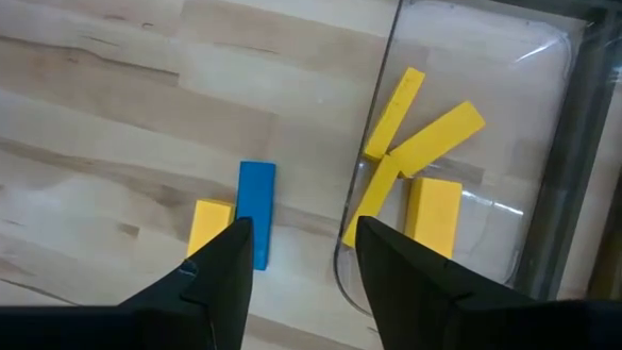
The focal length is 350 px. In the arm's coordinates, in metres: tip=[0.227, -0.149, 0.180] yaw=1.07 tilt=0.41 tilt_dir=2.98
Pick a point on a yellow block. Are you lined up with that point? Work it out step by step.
Yellow block: at (391, 118)
Where the gripper would land: (325, 203)
Error right in the image: about 0.052 m
Error up in the image: about 0.068 m
Image right, in the arm's axes = (cos(yaw), sin(yaw)) = (cos(1.07), sin(1.07)) = (0.480, 0.877)
Image up, in the arm's axes = (-sin(yaw), cos(yaw)) = (-0.877, 0.480)
Move = error right * image right + error up * image up = 0.052 * (0.480, 0.877) + 0.068 * (-0.877, 0.480) = (-0.035, 0.078) m
Goal = tip + move = (0.227, -0.149) + (-0.035, 0.078) = (0.192, -0.071) m
Length of the move = sqrt((-0.035)^2 + 0.078^2) = 0.085 m
Lined up (within 0.02 m)? 0.085 >= 0.02, so no
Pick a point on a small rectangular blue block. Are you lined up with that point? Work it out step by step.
Small rectangular blue block: at (256, 171)
Where the gripper would land: (325, 203)
Error right in the image: about -0.057 m
Error up in the image: about 0.027 m
Image right, in the arm's axes = (cos(yaw), sin(yaw)) = (cos(1.07), sin(1.07)) = (0.480, 0.877)
Image up, in the arm's axes = (-sin(yaw), cos(yaw)) = (-0.877, 0.480)
Move = error right * image right + error up * image up = -0.057 * (0.480, 0.877) + 0.027 * (-0.877, 0.480) = (-0.051, -0.037) m
Goal = tip + move = (0.227, -0.149) + (-0.051, -0.037) = (0.176, -0.186) m
Length of the move = sqrt((-0.051)^2 + (-0.037)^2) = 0.063 m
Lined up (within 0.02 m)? 0.063 >= 0.02, so no
